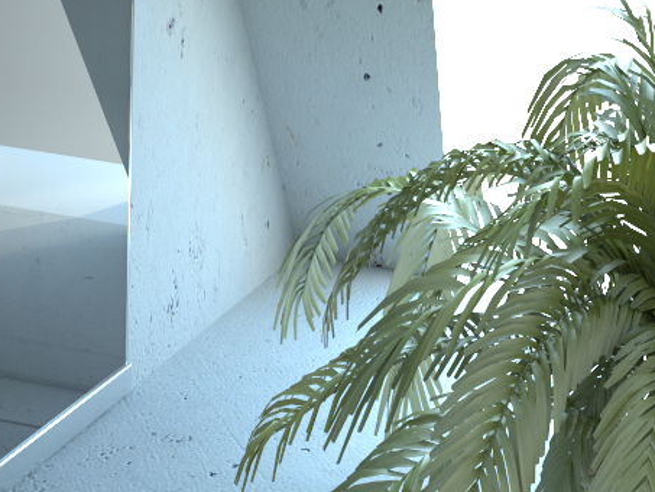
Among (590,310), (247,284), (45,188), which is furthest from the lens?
(247,284)

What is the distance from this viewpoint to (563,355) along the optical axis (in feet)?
4.48

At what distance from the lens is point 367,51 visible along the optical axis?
9.04ft

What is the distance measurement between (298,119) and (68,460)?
109cm

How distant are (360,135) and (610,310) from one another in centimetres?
160

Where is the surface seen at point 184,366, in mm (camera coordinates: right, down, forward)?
(-286, 245, 2639)

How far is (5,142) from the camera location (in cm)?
195

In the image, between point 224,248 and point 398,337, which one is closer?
point 398,337

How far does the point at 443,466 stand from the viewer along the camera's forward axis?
1.33 meters

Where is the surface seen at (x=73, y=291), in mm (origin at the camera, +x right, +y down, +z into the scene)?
(-423, 78, 2225)

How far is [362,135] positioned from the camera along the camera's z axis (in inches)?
117

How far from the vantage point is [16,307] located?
205cm

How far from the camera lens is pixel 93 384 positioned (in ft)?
7.71

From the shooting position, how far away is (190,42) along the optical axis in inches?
100

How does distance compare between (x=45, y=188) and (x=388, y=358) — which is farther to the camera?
(x=45, y=188)

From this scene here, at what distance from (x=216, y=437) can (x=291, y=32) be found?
92 cm

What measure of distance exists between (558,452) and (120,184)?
3.63 feet

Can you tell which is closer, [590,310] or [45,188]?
[590,310]

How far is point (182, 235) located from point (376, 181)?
2.70 ft

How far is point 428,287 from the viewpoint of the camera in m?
1.49

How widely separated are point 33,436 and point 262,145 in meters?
1.08

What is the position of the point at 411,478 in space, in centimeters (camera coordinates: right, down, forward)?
(9, 24, 134)

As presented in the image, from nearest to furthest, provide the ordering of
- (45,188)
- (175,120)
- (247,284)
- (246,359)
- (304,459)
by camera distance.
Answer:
(45,188), (304,459), (175,120), (246,359), (247,284)
